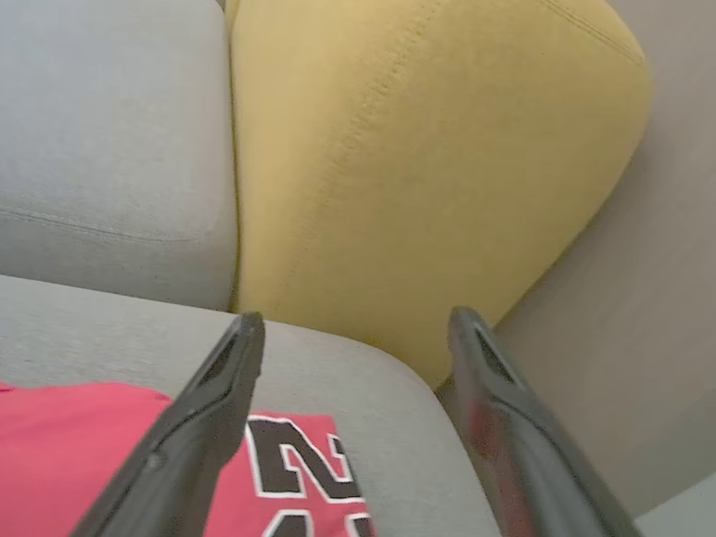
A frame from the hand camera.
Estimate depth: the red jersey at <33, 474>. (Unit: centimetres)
It's about 16.6 cm away.
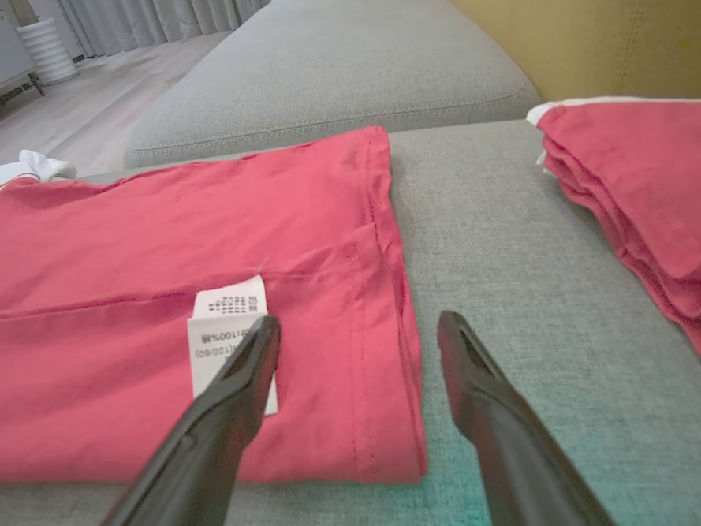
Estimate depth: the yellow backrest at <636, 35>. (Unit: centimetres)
It's about 36.6 cm away.
